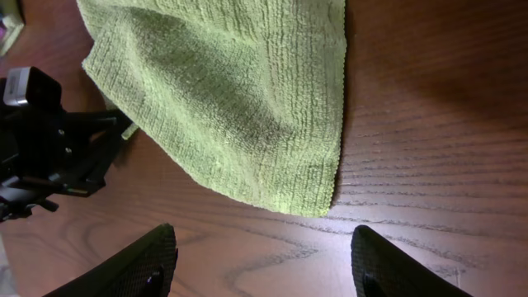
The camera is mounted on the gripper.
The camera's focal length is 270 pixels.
How far the fingers are from the green cloth at x=219, y=70 in cm? Just the number.
=> 14.1
